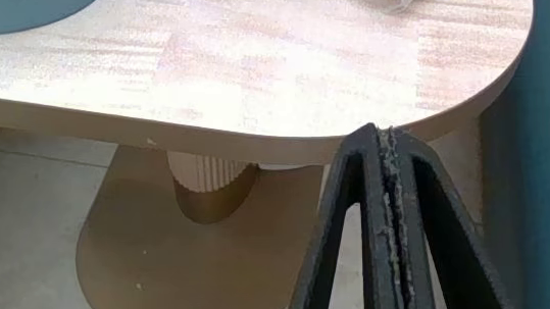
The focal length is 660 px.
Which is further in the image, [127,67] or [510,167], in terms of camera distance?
[510,167]

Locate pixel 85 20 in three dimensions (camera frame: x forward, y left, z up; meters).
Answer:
(0.352, 0.098, 0.069)

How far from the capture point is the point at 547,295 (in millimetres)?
603

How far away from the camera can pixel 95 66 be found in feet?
1.065

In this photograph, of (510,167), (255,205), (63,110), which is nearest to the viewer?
(63,110)

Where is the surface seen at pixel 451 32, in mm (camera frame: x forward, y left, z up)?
(339, -92, 63)

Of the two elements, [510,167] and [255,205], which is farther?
[255,205]

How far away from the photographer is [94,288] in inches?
39.95

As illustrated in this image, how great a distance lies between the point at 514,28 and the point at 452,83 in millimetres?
53

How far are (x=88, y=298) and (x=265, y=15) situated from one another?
765 millimetres

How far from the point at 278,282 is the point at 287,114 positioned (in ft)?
2.419

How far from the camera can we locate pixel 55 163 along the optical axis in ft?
3.886

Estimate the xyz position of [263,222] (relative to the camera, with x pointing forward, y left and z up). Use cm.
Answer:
(108.5, 1.8, -11.5)

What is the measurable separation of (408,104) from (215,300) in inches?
29.18

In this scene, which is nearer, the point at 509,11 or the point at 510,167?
the point at 509,11

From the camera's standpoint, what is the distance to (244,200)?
3.665 feet

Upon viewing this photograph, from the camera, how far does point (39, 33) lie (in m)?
0.344

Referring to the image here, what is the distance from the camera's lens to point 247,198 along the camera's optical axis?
112.0cm

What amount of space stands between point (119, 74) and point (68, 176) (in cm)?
89.3

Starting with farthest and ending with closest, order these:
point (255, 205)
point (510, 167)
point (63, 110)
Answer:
point (255, 205) > point (510, 167) > point (63, 110)

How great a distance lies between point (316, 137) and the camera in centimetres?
30.4

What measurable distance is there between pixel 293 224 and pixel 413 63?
77.1cm

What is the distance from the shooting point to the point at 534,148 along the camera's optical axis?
2.396 feet
